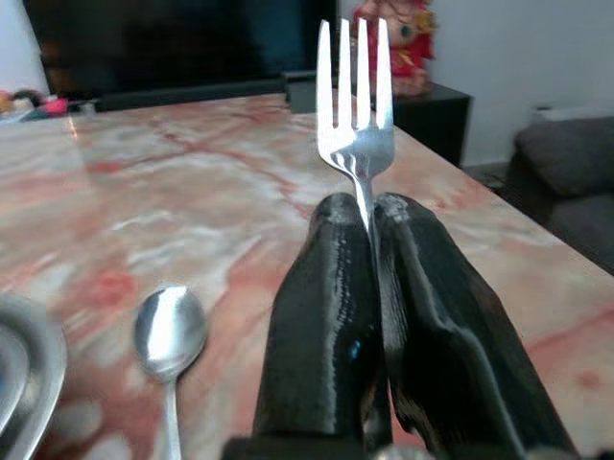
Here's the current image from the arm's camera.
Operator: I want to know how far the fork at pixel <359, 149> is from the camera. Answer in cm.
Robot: Looks like 11.4 cm.
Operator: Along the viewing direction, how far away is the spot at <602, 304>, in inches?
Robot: Close to 9.6 in.
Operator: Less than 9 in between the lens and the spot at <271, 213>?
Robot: no
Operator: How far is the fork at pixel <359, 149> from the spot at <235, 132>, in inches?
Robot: Just about 21.1 in.
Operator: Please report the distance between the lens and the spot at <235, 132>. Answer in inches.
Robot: 24.4 in, roughly.
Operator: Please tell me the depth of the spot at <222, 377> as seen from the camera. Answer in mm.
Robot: Maybe 210 mm.
